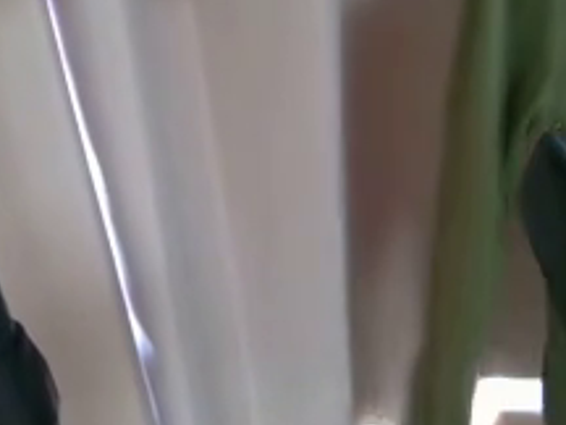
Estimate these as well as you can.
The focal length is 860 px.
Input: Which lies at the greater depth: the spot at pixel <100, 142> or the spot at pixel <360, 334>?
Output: the spot at pixel <360, 334>
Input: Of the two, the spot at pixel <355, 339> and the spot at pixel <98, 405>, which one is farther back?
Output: the spot at pixel <355, 339>
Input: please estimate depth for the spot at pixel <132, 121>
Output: 22.8 inches
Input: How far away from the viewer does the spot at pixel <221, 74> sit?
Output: 25.2 inches
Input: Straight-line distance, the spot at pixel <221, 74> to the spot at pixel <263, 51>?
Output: 1.5 inches
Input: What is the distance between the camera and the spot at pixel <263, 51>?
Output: 24.6 inches
